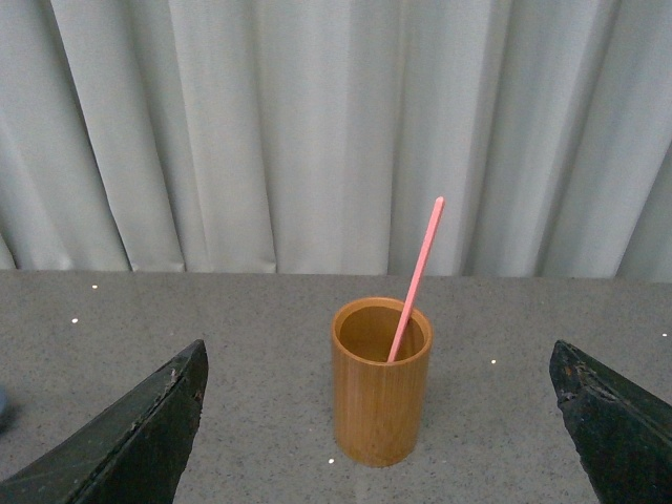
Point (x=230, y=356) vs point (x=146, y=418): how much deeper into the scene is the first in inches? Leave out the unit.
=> 16.4
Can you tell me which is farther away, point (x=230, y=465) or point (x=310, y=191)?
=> point (x=310, y=191)
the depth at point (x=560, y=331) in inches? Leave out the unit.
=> 20.8
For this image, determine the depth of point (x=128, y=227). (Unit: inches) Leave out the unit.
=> 23.4
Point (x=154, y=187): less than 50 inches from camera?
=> yes
